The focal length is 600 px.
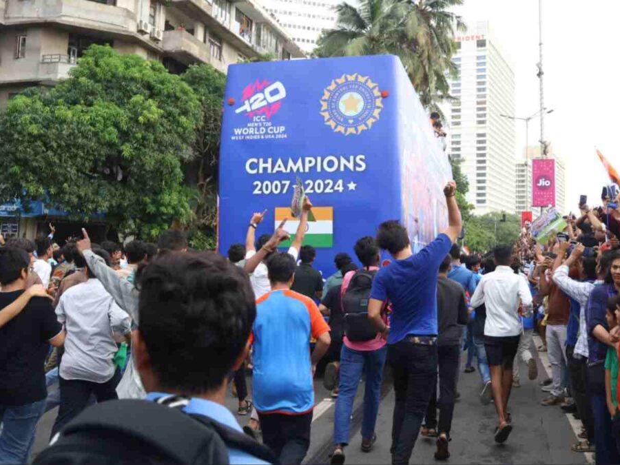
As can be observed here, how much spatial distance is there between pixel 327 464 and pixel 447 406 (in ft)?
3.56

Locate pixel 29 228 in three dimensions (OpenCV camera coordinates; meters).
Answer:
(-11.33, -0.17, 25.10)

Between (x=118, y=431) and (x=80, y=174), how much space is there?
68.8 feet

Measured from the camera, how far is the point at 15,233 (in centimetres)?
2484

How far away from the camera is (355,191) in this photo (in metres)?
7.76

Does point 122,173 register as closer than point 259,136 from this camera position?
No

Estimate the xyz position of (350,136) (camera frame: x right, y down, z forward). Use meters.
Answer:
(0.54, -1.26, 7.83)

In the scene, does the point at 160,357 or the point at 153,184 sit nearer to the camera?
the point at 160,357

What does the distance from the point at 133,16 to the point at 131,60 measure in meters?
4.73

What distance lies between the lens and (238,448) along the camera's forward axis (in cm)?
117

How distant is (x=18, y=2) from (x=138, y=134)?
10.1 metres

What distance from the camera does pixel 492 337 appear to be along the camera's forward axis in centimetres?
595

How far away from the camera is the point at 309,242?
7956 millimetres

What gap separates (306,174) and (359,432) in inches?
137

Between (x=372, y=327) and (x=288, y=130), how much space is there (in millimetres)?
3670

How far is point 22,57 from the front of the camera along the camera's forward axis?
25.7 m

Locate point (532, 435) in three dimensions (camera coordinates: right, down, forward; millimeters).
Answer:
(2124, 1938, 5618)

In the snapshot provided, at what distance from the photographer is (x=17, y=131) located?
774 inches

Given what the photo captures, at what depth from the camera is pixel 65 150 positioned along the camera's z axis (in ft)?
64.9

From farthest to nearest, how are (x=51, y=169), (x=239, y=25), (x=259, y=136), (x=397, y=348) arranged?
(x=239, y=25)
(x=51, y=169)
(x=259, y=136)
(x=397, y=348)

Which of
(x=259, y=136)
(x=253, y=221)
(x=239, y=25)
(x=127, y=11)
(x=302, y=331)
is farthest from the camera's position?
(x=239, y=25)

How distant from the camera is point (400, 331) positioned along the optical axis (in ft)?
14.2
